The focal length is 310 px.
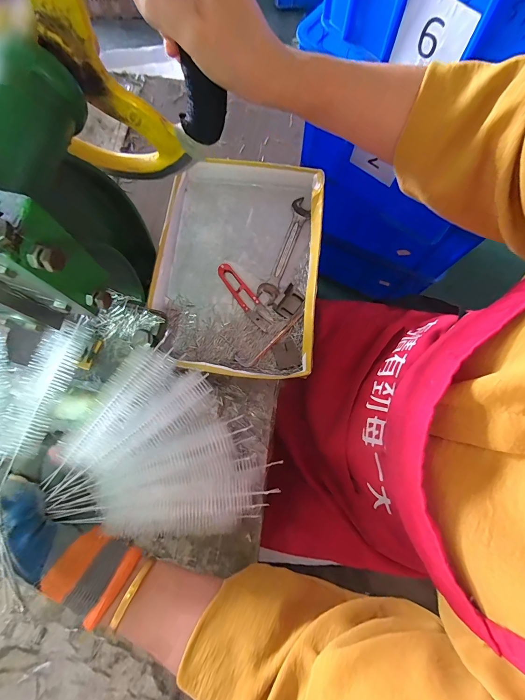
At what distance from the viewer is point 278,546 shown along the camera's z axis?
1.616 feet

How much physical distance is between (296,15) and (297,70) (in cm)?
189.8

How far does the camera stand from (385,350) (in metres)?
0.439

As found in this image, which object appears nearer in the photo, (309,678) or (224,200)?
(309,678)

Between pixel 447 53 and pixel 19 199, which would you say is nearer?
pixel 19 199

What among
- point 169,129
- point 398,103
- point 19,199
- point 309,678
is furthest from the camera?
point 169,129

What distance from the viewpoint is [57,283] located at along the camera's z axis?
224mm

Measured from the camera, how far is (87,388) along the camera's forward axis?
0.338 m

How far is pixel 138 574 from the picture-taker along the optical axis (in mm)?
284

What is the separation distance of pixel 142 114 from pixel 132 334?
21.8 cm

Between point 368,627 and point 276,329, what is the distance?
0.317 m

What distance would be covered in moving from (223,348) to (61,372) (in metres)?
0.188

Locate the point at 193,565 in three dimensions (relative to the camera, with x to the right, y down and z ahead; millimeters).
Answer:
(-80, 248, 362)

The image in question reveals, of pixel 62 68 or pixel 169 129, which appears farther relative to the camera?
pixel 169 129

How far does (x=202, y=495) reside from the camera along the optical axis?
293mm

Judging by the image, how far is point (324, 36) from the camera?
20.08 inches

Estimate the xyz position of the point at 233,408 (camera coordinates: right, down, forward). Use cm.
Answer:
(-3.8, 7.7, 41.7)

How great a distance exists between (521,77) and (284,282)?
29.7cm

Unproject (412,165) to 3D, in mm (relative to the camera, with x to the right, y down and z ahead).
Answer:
(135, -166, 283)

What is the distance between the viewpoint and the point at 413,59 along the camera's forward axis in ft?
1.452

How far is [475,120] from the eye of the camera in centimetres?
24.2

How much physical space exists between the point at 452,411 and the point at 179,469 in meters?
0.238

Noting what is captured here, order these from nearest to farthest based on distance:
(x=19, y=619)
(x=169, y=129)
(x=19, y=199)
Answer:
(x=19, y=199)
(x=169, y=129)
(x=19, y=619)
